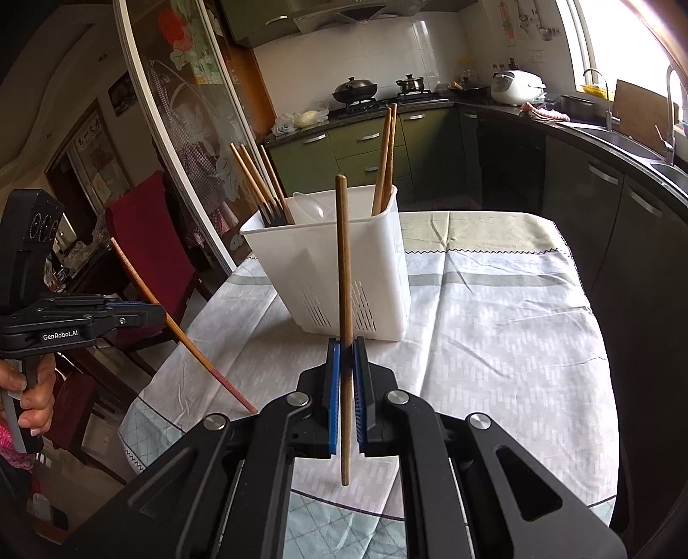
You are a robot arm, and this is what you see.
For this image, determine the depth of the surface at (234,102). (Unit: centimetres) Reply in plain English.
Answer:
The depth of the surface at (234,102) is 116.4 cm.
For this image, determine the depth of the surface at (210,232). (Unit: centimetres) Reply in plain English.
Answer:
The depth of the surface at (210,232) is 85.4 cm.
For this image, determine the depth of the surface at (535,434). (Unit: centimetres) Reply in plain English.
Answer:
The depth of the surface at (535,434) is 15.9 cm.
